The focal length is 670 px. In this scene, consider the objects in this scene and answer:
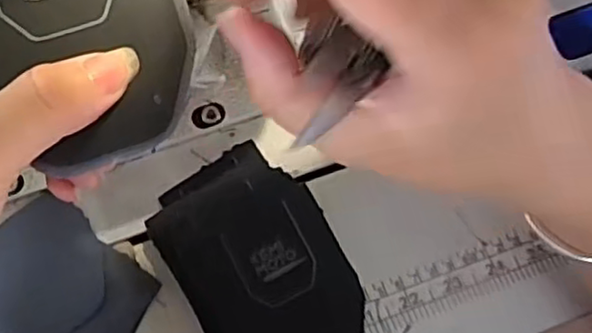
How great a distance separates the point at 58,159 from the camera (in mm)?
186

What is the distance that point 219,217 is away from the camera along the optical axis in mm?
319

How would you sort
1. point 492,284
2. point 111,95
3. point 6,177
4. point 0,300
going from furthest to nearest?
point 492,284, point 0,300, point 111,95, point 6,177

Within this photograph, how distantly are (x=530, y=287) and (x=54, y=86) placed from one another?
296 mm

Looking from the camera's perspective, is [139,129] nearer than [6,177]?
No

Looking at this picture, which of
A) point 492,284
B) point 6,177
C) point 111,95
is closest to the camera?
point 6,177

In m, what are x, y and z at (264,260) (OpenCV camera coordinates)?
(-0.016, 0.044, 0.319)

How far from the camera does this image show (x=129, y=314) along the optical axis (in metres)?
0.34

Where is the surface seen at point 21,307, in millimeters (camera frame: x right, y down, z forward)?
(-136, 70, 319)

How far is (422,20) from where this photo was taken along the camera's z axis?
16.1 cm

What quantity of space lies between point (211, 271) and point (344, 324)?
6.6 centimetres

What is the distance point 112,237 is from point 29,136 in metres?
0.19

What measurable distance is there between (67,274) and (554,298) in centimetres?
24.9

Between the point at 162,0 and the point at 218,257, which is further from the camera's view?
the point at 218,257

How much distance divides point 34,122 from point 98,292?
18.7cm

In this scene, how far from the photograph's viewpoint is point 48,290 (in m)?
0.32

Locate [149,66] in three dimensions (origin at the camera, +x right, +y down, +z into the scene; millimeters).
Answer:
(-42, -29, 190)

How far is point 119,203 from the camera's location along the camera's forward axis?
35.1 cm

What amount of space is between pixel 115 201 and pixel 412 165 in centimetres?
20.0

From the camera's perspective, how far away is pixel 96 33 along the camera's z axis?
18.7 centimetres

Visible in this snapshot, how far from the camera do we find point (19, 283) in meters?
0.32

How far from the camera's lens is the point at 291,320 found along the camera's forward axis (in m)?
0.32

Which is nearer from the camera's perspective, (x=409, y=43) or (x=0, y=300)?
(x=409, y=43)
